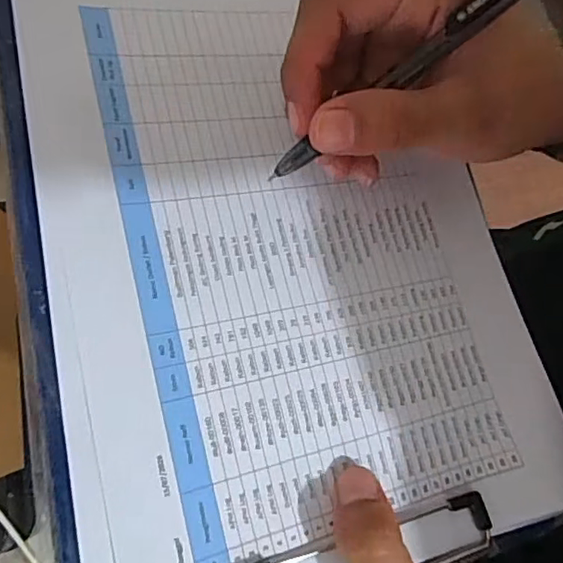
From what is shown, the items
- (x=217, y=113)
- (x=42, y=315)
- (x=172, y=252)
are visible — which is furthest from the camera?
(x=217, y=113)

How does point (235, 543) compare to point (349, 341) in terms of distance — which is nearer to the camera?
point (235, 543)

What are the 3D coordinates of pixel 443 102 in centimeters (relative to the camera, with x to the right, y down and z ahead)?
(6.1, -6.8, 21.4)

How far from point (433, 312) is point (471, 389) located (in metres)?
0.04

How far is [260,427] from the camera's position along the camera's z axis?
0.23 meters

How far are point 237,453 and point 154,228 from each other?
9.9 cm

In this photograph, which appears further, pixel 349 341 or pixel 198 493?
pixel 349 341

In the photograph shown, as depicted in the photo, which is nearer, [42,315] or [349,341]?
[42,315]

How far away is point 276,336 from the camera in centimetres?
24.3

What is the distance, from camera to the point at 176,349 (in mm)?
225

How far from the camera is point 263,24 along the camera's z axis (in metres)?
0.28

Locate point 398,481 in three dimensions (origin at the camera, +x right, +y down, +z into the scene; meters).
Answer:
(0.050, 0.086, 0.245)

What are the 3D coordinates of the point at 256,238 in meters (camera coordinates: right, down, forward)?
(-0.012, -0.020, 0.252)

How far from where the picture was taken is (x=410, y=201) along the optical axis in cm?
28.7

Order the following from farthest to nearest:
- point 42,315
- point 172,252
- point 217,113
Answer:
point 217,113, point 172,252, point 42,315

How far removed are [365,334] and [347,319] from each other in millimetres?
11

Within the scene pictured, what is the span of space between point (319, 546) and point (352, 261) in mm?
123

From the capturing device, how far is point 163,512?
0.673 feet

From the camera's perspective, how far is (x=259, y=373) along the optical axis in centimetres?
23.5

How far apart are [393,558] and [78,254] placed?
0.534 ft

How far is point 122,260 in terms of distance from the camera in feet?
0.74

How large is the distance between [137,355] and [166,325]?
0.055 feet

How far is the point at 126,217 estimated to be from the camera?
9.07 inches
